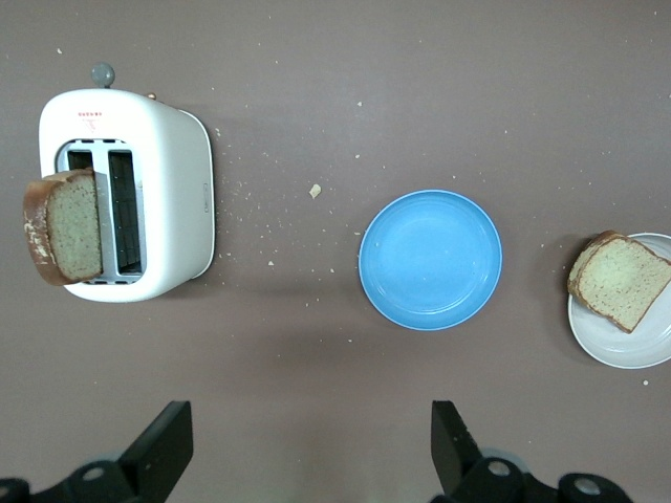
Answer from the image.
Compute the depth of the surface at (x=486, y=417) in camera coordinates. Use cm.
~62 cm
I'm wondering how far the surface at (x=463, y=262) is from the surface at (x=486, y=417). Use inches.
~10 in
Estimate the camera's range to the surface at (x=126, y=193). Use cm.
~43 cm
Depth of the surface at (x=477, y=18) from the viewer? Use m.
~0.53 m
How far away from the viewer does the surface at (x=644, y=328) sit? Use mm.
~592 mm
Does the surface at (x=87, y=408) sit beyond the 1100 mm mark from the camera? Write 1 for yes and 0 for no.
0
